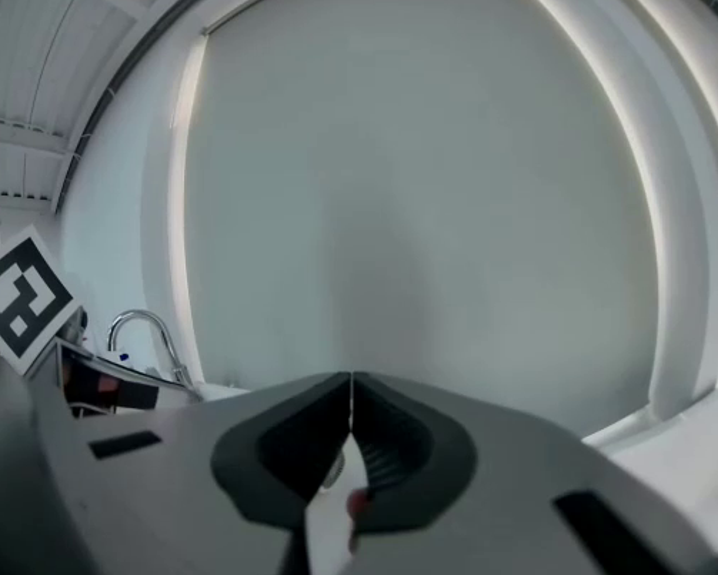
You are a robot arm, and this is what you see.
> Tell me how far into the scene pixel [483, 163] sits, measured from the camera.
The camera is 39.2 cm from pixel [483, 163].
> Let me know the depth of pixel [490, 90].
Pixel [490, 90] sits about 35.4 cm away.
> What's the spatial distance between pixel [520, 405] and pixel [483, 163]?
roughly 58.2 cm
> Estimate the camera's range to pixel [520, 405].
43.4 cm or so.
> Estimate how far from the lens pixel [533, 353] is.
The depth is 41.8 cm.
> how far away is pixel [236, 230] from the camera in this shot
The depth is 56.2 cm.
